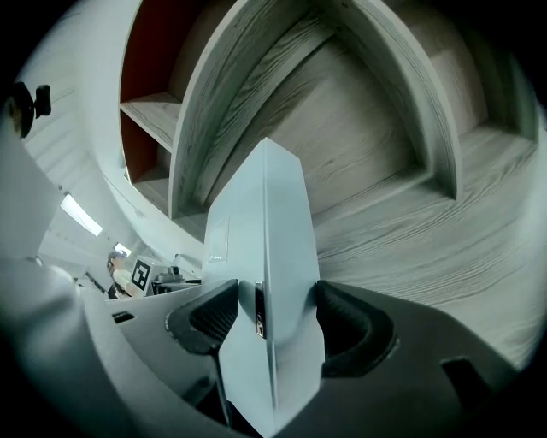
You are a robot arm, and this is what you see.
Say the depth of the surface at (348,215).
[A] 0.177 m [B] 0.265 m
B
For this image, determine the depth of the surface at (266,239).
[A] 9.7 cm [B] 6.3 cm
A
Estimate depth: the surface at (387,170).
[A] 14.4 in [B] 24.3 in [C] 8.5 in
C
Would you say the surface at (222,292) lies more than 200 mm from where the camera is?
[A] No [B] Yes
A
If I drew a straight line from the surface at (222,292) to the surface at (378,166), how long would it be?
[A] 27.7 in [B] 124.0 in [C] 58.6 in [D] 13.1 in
D
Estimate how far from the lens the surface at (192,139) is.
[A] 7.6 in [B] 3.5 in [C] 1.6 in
A
